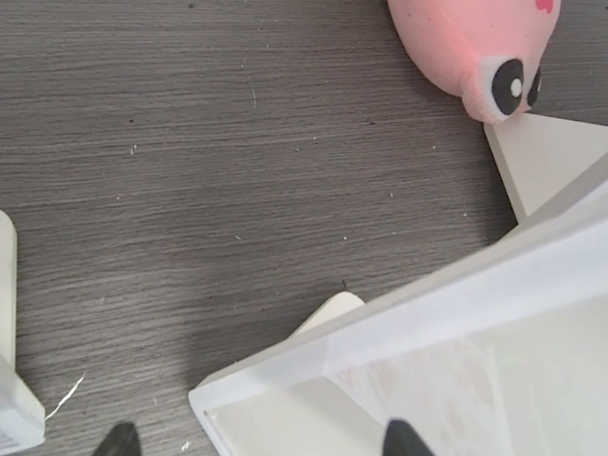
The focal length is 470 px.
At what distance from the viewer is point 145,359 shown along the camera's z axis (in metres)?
0.229

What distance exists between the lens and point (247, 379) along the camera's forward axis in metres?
0.178

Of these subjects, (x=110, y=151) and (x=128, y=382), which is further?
(x=110, y=151)

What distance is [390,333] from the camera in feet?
0.387

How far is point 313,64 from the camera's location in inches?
12.17

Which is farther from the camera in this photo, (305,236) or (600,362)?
(305,236)

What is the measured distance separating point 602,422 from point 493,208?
0.249 meters

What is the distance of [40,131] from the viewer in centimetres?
23.6

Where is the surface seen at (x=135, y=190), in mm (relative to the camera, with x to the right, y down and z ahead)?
(-93, -20, 246)

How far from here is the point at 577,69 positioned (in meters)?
0.397

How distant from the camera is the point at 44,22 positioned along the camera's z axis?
25.1 centimetres

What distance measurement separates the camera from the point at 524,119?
35.0cm

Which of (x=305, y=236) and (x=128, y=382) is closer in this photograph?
(x=128, y=382)

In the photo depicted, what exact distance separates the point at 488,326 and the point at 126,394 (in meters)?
0.182

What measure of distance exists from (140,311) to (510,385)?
18.0cm

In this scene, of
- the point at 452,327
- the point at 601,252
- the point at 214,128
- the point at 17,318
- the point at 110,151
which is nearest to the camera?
the point at 601,252

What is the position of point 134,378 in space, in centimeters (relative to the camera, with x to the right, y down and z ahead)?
(-8.3, 6.7, 22.5)

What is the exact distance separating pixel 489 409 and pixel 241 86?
0.747 feet

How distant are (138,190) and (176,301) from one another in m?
0.061

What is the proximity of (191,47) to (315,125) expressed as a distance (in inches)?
3.61

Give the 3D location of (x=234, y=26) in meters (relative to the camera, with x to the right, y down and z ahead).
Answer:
(-0.047, -0.125, 0.295)

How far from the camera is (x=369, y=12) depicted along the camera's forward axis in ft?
1.105

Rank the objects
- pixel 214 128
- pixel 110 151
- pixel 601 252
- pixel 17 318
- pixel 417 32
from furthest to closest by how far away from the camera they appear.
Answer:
1. pixel 417 32
2. pixel 214 128
3. pixel 110 151
4. pixel 17 318
5. pixel 601 252
